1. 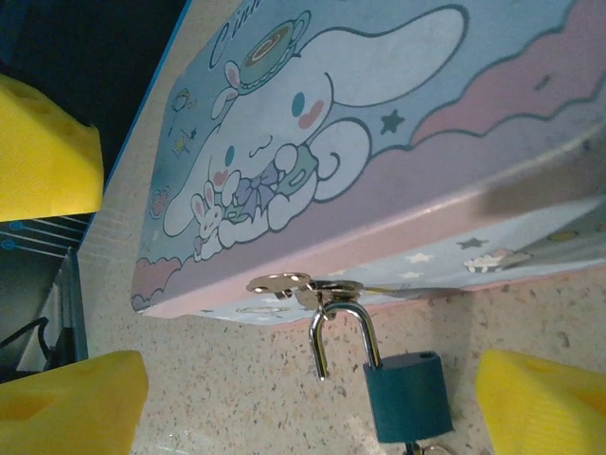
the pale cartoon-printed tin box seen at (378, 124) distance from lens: 81 mm
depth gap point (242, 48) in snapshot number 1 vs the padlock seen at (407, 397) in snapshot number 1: 32 mm
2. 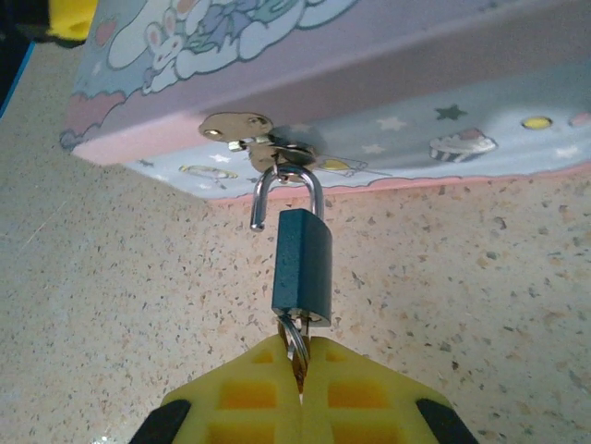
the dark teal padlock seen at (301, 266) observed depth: 85 mm
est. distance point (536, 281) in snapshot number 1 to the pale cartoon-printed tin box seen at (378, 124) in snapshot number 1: 78 mm
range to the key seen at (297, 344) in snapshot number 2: 83 mm
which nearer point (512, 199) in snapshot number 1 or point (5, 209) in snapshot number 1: point (512, 199) in snapshot number 1
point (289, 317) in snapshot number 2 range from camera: 87 mm
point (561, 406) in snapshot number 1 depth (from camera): 64 mm
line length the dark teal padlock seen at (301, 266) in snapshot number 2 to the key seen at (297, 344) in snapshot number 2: 18 mm
